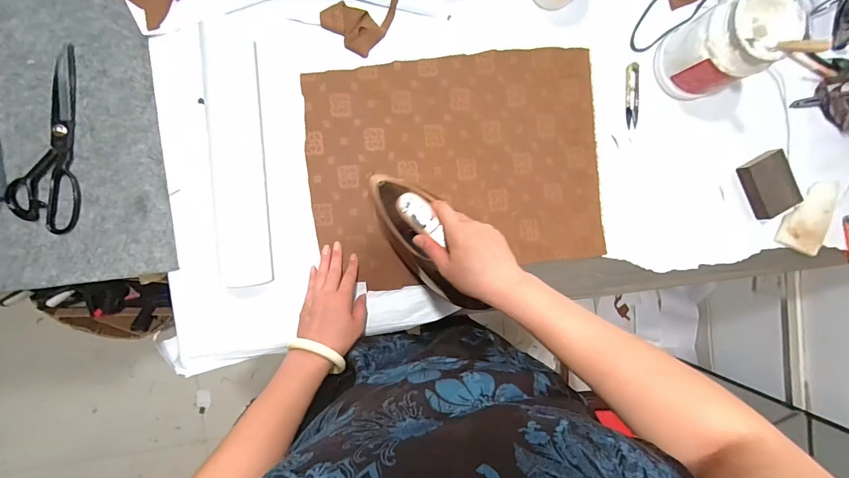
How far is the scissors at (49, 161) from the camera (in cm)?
51.9
